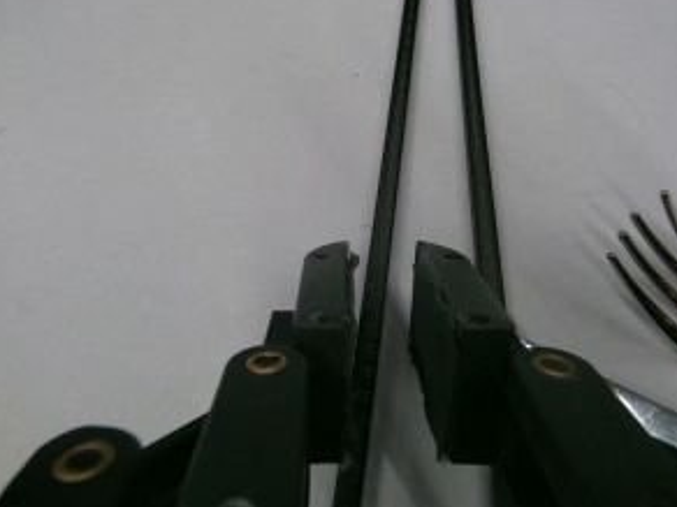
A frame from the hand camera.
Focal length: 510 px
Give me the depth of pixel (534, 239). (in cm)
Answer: 12.2 cm
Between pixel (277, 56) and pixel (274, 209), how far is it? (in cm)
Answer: 5.2 cm
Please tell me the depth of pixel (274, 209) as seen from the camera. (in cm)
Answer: 13.1 cm
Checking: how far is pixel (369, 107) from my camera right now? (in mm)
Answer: 141 mm
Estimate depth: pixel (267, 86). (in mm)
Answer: 146 mm
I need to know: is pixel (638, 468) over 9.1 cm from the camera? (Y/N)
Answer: N
